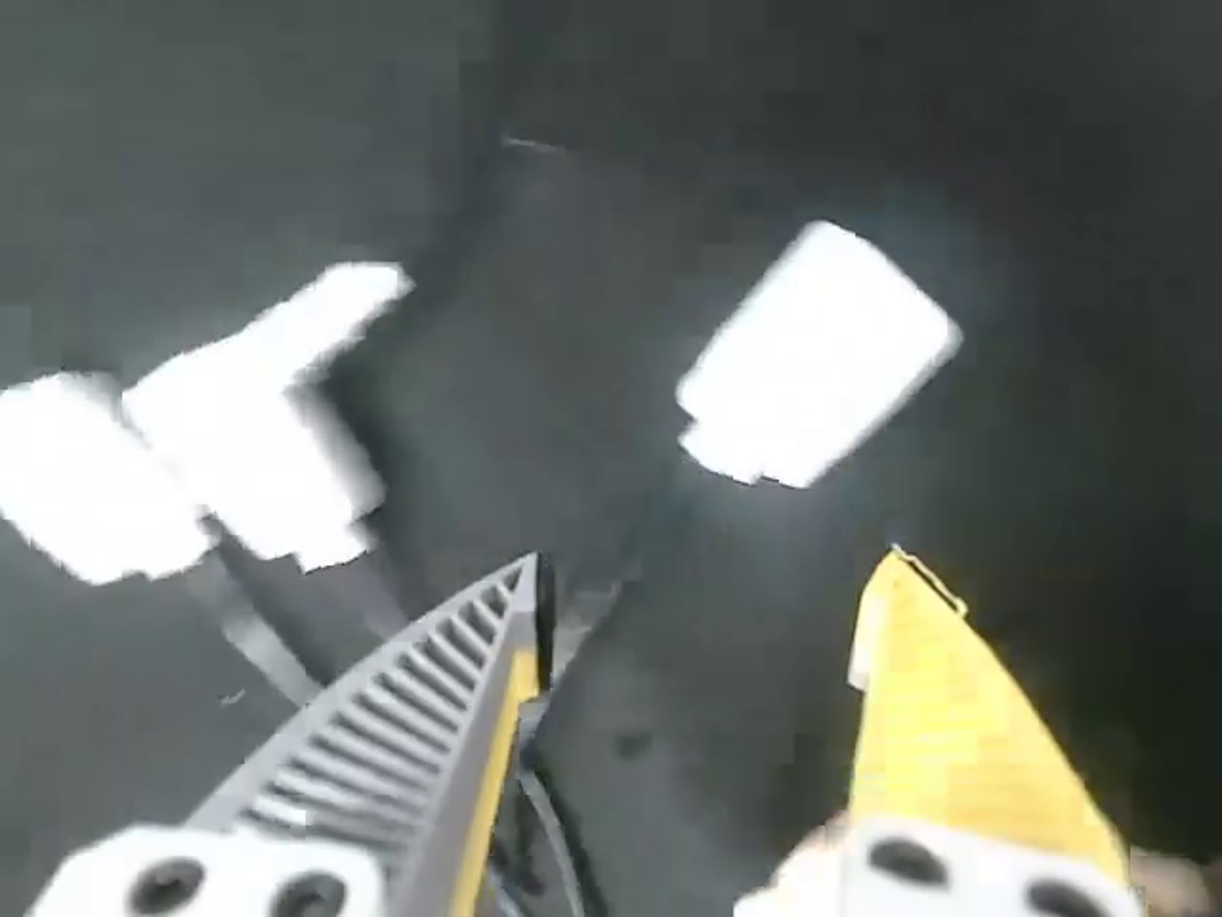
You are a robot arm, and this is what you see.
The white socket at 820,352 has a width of 4.2 centimetres.
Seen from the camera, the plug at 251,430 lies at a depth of 19.9 centimetres.
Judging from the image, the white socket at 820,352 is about 6.2 centimetres long.
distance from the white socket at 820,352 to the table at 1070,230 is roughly 5.9 centimetres
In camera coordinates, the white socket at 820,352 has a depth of 19.4 centimetres.
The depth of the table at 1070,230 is 19.0 centimetres.
